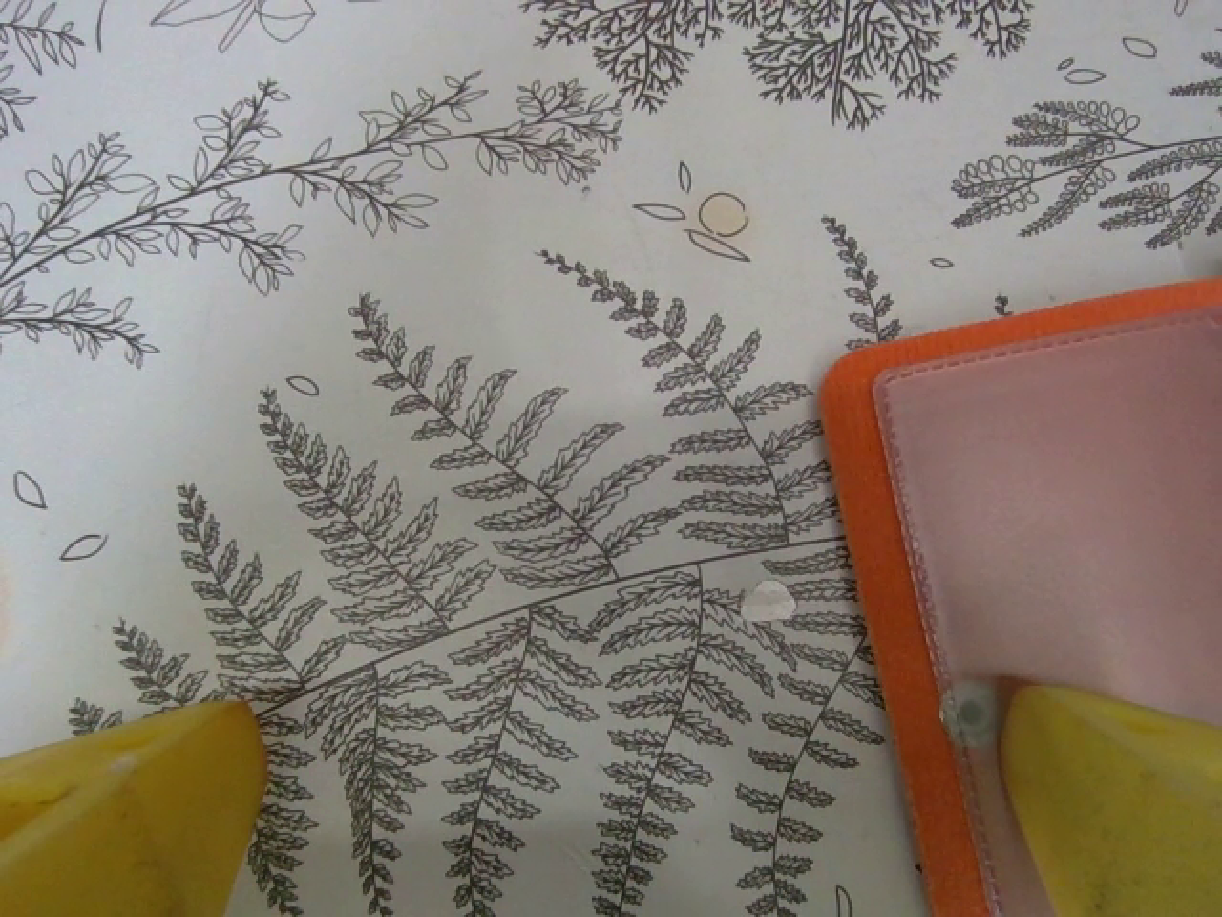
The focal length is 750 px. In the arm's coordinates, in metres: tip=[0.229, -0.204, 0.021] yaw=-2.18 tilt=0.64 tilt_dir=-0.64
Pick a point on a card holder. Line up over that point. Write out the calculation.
Card holder: at (1028, 463)
Going straight down, the gripper lands at: (630, 721)
Gap right in the picture: about 0.057 m
Gap up in the picture: about 0.035 m
Picture right, in the arm's axes = (cos(yaw), sin(yaw)) = (cos(-2.18), sin(-2.18)) = (-0.572, -0.820)
Picture up, in the arm's axes = (-sin(yaw), cos(yaw)) = (0.820, -0.572)
Move = gap right * picture right + gap up * picture up = 0.057 * (-0.572, -0.820) + 0.035 * (0.820, -0.572) = (-0.004, -0.067) m
New position = tip + move = (0.229, -0.204) + (-0.004, -0.067) = (0.225, -0.271) m
Distance to move = sqrt((-0.004)^2 + (-0.067)^2) = 0.067 m
Lined up before moving (within 0.02 m)? 0.067 >= 0.02, so no
